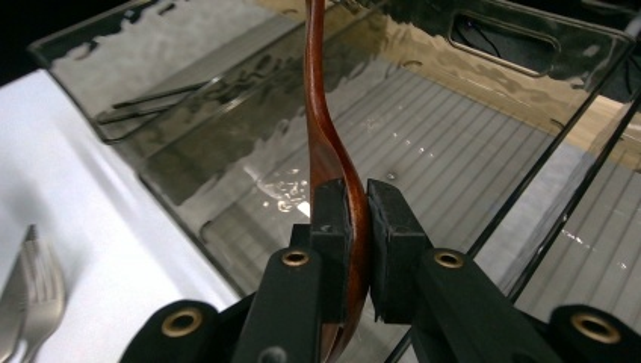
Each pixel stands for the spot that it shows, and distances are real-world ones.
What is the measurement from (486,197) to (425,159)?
0.05 meters

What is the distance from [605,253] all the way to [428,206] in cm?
10.5

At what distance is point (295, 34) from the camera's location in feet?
0.77

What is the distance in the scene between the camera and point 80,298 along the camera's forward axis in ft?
0.70

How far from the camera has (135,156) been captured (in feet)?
0.65

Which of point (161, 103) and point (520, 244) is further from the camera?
point (161, 103)

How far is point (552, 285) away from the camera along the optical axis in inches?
7.44

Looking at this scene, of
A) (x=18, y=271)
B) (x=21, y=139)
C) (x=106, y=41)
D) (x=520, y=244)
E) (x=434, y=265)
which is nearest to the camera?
(x=434, y=265)

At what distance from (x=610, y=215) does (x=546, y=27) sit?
0.13m

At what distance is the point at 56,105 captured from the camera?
1.114 feet

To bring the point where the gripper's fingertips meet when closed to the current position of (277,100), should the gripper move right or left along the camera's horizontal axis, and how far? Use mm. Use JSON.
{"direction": "left", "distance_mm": 38}

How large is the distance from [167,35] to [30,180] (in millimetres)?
179

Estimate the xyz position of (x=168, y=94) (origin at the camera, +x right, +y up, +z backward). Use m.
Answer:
(-0.149, 0.085, -0.323)

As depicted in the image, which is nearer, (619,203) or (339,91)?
(619,203)

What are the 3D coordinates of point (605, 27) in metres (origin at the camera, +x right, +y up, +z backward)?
(0.180, 0.097, -0.206)

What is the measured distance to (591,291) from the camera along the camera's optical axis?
18.5cm

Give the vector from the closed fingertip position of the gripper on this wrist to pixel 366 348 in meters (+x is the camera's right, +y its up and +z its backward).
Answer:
(0.016, -0.083, -0.064)

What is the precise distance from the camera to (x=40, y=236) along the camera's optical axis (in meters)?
0.25

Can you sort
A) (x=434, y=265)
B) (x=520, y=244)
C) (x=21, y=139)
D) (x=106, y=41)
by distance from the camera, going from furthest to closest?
(x=21, y=139) → (x=106, y=41) → (x=520, y=244) → (x=434, y=265)

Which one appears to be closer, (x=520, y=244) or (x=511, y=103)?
(x=520, y=244)

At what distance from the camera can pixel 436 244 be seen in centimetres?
20.4

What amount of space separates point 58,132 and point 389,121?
31.3 centimetres

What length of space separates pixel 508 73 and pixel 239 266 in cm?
25.2

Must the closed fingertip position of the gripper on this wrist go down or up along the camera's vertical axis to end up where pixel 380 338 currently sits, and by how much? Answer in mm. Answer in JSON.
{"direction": "down", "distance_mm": 79}

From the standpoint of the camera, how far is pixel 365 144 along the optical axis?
0.865 ft

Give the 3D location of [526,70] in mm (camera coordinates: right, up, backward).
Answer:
(158, 85, -250)

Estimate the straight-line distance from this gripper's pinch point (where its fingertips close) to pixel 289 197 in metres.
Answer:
0.13
